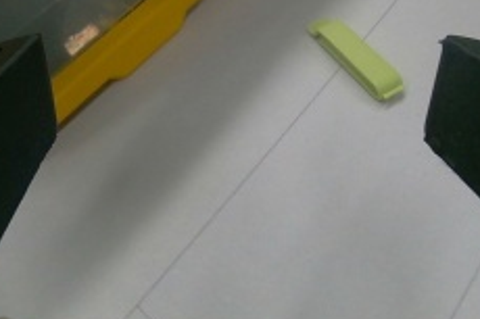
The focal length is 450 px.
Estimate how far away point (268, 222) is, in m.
0.190
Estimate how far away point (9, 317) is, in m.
0.194
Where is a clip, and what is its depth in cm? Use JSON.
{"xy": [360, 57], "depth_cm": 21.8}
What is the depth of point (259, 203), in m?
0.196
